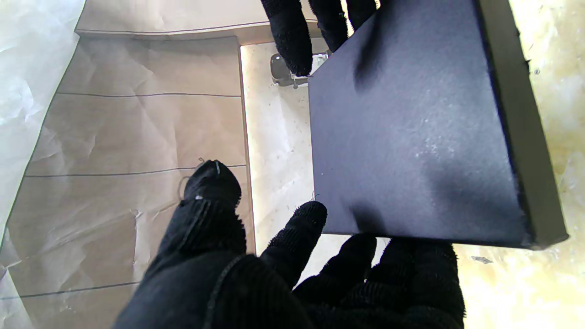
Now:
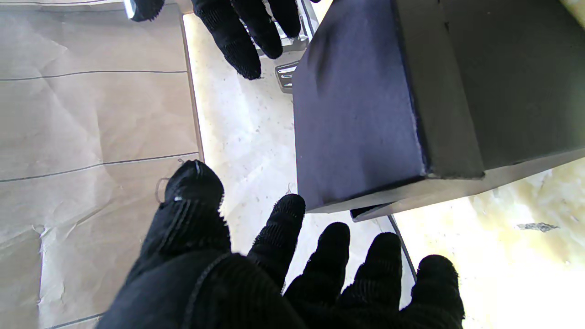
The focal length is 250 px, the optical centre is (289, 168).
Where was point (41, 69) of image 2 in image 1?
[135, 89]
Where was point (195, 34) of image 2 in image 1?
[249, 63]
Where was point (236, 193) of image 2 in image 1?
[272, 200]
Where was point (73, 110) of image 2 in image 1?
[157, 124]
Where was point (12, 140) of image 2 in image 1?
[116, 144]
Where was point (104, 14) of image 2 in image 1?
[180, 43]
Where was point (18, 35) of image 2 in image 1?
[118, 59]
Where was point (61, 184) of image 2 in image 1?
[149, 181]
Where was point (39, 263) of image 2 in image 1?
[135, 236]
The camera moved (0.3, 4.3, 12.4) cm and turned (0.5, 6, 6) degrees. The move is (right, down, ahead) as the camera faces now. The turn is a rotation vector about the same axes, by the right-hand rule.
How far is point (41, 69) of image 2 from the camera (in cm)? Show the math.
In image 1: (135, 89)
Lens distortion: too large to triangulate
Depth by eye ≈ 50.9 cm
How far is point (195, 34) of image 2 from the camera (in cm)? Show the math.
In image 1: (249, 63)
Lens distortion: small
With the camera's turn undone = (249, 63) rotated by (-0.5, -6, -6) degrees = (211, 69)
Disparity in y = 69 - 34 = 35 px
Pixels from centre = 69 - 168 = -99 px
Depth = (focal length × move down - pixels from centre × move ahead) / disparity = (250 × 4.3 - (-99) × 12.4) / 35 = (1075 - (-1227.6)) / 35 = 2302.6 / 35 = 65.8 cm
